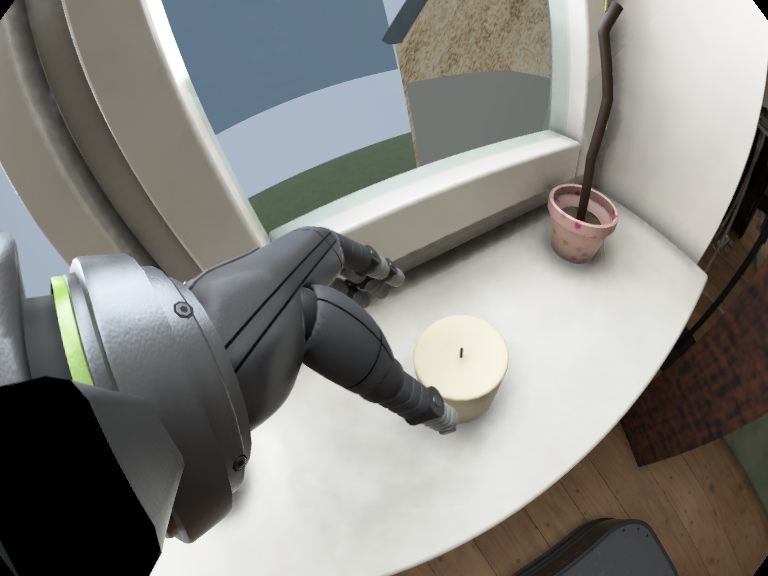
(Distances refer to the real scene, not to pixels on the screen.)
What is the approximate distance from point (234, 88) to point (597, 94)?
9739 millimetres

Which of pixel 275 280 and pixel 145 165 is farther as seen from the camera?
pixel 145 165

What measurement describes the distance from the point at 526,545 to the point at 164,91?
45.54 inches

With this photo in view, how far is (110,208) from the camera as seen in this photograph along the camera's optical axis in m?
0.142

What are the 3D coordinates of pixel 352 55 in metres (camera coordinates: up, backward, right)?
(7.690, -7.074, -1.042)

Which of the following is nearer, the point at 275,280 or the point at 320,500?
the point at 275,280

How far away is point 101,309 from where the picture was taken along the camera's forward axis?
2.5 cm

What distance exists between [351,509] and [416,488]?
5.8 cm

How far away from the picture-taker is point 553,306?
26.8 centimetres

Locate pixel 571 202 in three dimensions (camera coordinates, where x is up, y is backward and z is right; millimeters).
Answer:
(111, -298, 243)

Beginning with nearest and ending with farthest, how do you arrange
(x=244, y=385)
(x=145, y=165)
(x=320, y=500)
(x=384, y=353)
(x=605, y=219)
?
(x=244, y=385), (x=384, y=353), (x=145, y=165), (x=320, y=500), (x=605, y=219)

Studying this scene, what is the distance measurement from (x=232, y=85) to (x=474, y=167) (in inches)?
382.42

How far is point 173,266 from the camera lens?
0.670 feet

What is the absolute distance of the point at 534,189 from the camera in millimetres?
302

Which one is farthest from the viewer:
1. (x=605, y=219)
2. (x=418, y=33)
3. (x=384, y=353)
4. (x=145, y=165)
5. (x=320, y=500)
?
(x=418, y=33)

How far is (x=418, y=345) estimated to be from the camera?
0.197 metres

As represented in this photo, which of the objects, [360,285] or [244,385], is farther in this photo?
[360,285]

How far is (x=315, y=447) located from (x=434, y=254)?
0.840ft

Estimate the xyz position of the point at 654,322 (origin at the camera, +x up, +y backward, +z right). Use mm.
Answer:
(-40, -217, 312)

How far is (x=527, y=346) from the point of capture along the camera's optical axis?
0.247 m

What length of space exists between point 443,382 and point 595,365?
172mm

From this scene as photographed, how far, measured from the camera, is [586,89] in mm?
226

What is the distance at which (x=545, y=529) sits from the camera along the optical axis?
1.790 feet
